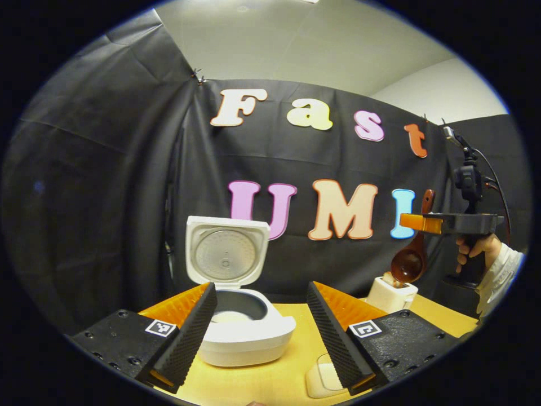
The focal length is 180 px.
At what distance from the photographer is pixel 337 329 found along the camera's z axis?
68 millimetres

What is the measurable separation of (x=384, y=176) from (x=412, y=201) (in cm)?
26.7

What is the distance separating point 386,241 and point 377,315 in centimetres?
95.3

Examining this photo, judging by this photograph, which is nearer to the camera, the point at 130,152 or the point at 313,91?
the point at 130,152

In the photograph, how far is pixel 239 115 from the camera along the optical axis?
34.13 inches

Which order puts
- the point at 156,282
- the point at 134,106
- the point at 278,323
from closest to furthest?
the point at 278,323 → the point at 134,106 → the point at 156,282

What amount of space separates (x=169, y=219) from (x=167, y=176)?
0.234m

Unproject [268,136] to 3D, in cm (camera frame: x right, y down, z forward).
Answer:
(-0.9, -37.8, 85.1)

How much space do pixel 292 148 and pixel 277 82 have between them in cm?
55.6

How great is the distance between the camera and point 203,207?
0.814 metres

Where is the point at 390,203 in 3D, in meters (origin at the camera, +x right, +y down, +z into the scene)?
(0.667, 0.003, 0.844)

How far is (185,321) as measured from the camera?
0.075m

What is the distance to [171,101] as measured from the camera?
2.225 feet

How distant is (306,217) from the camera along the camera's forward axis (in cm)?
82.6

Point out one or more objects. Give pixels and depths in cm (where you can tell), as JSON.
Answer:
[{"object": "wooden spoon", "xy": [409, 261]}, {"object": "chopstick holder", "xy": [389, 294], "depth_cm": 58.9}, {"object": "rice cooker", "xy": [242, 327], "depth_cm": 30.6}]

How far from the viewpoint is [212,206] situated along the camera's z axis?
0.820 metres

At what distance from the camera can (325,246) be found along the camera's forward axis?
0.820m

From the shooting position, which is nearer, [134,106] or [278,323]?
[278,323]
